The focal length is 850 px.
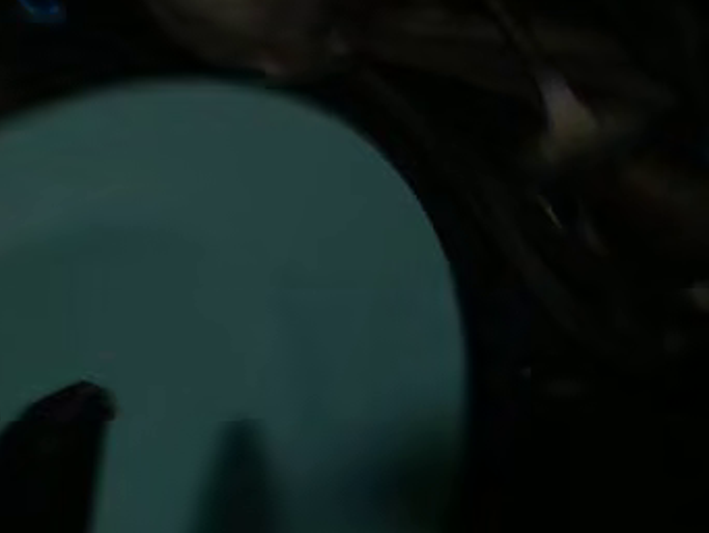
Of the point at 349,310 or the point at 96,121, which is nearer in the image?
the point at 349,310

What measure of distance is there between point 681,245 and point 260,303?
88 millimetres

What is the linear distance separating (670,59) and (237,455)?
13.2 cm

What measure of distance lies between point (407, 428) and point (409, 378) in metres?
0.010

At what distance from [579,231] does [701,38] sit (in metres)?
0.061

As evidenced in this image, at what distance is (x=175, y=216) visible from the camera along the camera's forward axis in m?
0.225

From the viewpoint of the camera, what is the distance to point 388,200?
0.620ft

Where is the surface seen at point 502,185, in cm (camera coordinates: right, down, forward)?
(3.3, -1.8, 19.5)

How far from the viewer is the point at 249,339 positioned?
0.189 meters

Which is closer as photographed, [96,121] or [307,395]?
[307,395]

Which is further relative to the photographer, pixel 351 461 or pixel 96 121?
pixel 96 121

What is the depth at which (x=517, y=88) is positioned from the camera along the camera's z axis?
0.699 ft

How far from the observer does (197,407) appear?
0.597ft

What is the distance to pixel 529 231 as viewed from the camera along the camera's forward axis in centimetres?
18.4

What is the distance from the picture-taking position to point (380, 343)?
6.75 inches

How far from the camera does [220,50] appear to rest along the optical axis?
0.259 metres

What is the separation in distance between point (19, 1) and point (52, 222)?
0.184 meters

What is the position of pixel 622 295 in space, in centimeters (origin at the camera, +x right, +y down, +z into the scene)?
(5.0, 0.6, 16.6)

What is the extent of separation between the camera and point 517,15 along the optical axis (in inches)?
9.02

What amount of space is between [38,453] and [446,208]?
0.127 metres

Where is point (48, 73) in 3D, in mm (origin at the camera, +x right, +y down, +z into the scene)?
(-119, -75, 319)
